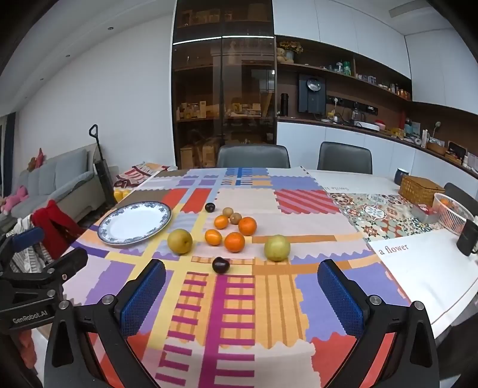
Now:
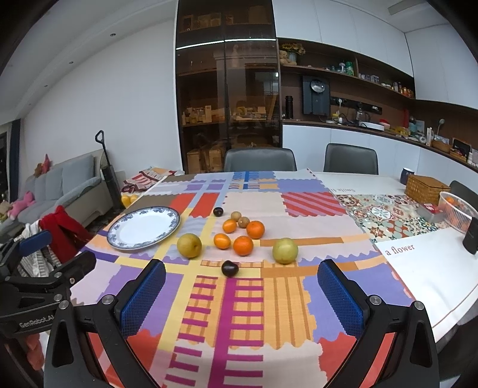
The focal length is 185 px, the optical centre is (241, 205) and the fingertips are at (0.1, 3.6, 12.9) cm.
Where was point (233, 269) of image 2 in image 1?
[224, 266]
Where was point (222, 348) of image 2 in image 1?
[212, 346]
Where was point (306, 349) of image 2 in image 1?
[299, 349]
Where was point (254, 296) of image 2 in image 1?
[246, 293]
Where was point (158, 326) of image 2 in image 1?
[148, 324]
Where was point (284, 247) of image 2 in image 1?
[277, 245]
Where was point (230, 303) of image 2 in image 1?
[220, 300]
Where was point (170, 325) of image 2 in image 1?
[160, 322]
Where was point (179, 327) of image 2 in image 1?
[169, 324]
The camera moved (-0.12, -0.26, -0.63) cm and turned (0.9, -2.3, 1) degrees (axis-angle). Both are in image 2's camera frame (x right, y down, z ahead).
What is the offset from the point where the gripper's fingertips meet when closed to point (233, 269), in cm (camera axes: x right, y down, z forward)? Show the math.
In image 1: (224, 266)
Lens distortion: small
With the camera's turn undone = (224, 266) rotated by (-0.9, 2.3, -1) degrees = (232, 269)
Disparity in x = 232 − 233 = -1 px, too small to triangulate
Depth by eye ≈ 30.0 cm
Right of the camera ≈ -1.5 cm
Down from the camera ≈ 10.8 cm
From the fingertips = (right, down, depth) − fingertips = (-1.5, 10.8, 30.0) − (0.1, 3.6, 12.9) = (-1.6, 7.2, 17.1) cm
If I closed now, would that point be between the fingertips? no
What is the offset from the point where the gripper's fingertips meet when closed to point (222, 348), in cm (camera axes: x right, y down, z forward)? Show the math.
In image 1: (212, 346)
Lens distortion: too large to triangulate
Depth by eye ≈ 18.7 cm
Right of the camera ≈ -2.6 cm
Down from the camera ≈ 18.6 cm
From the fingertips = (right, down, depth) − fingertips = (-2.6, 18.6, 18.7) − (0.1, 3.6, 12.9) = (-2.7, 15.0, 5.8) cm
If I closed now, would that point be between the fingertips? no
